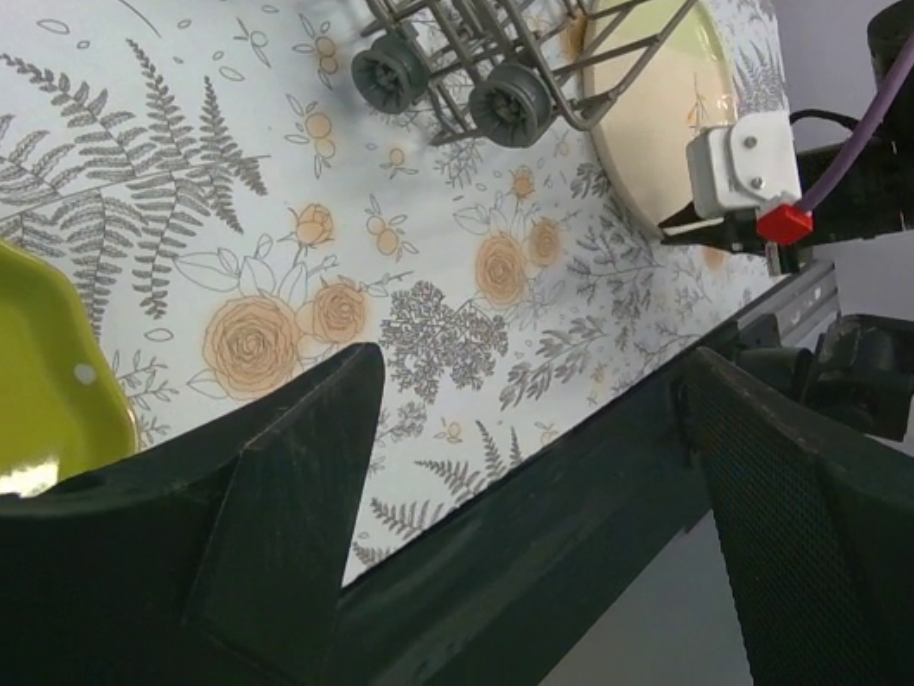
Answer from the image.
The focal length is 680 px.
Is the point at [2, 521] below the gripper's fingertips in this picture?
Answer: yes
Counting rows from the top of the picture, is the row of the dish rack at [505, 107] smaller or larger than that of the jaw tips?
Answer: smaller
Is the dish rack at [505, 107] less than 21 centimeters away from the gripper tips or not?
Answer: yes
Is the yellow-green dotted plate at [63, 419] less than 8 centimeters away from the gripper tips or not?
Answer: no
